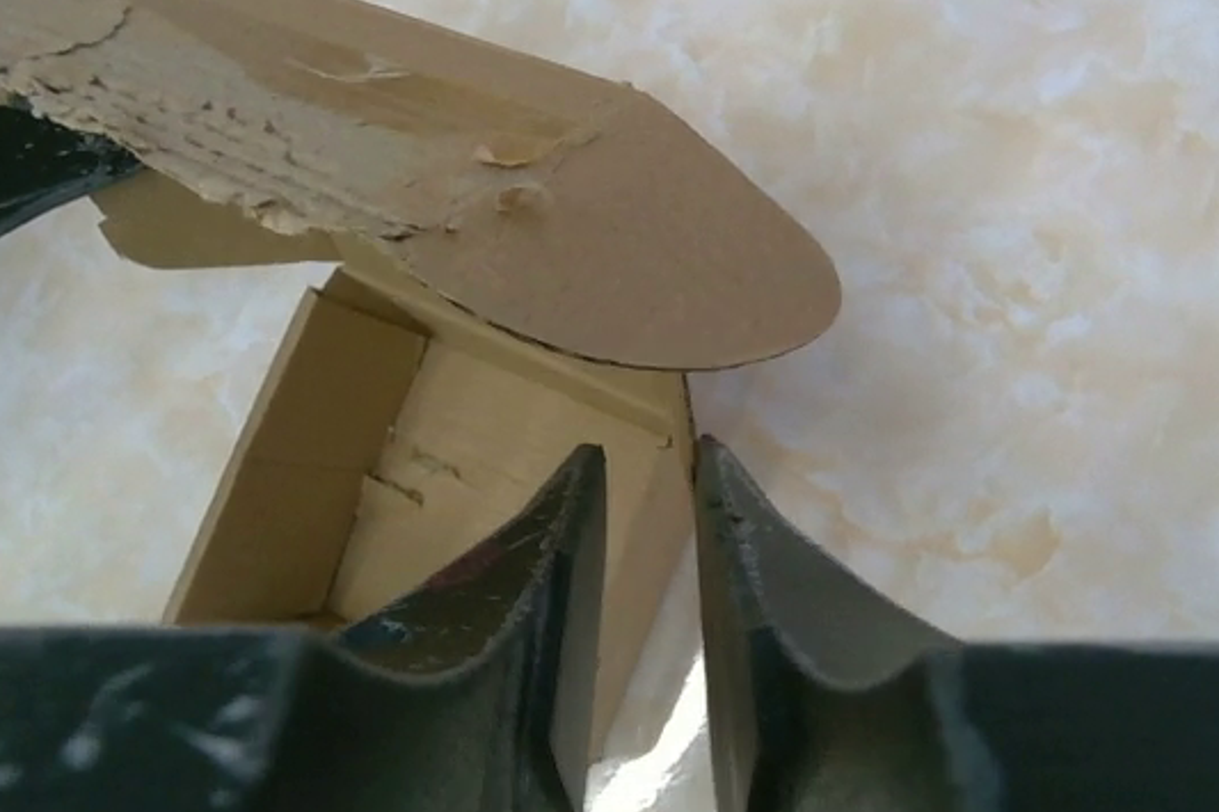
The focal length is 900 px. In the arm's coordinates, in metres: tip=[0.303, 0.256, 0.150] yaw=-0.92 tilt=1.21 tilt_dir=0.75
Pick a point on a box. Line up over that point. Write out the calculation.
Box: at (417, 431)
Going straight down, the gripper lands at: (762, 547)
Gap right in the image ≈ -0.115 m
Gap up in the image ≈ 0.039 m
Image right, in the arm's axes = (cos(yaw), sin(yaw)) = (cos(-0.92), sin(-0.92)) = (0.606, -0.796)
Image up, in the arm's axes = (-sin(yaw), cos(yaw)) = (0.796, 0.606)
Move = gap right · image right + gap up · image up = -0.115 · (0.606, -0.796) + 0.039 · (0.796, 0.606) = (-0.039, 0.115) m
Target = tip + move = (0.303, 0.256) + (-0.039, 0.115) = (0.264, 0.371) m
Length of the move = √((-0.039)² + 0.115²) = 0.121 m
Lined up before the move (within 0.02 m)? 0.121 ≥ 0.02, so no
